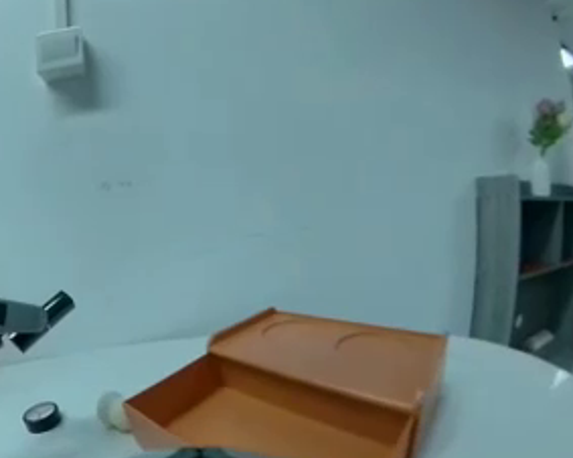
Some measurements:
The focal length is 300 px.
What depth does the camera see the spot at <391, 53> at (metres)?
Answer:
Roughly 0.757 meters
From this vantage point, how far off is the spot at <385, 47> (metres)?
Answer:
Roughly 0.749 meters
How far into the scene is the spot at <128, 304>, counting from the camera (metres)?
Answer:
Roughly 0.517 meters
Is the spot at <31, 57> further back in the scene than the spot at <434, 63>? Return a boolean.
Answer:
False
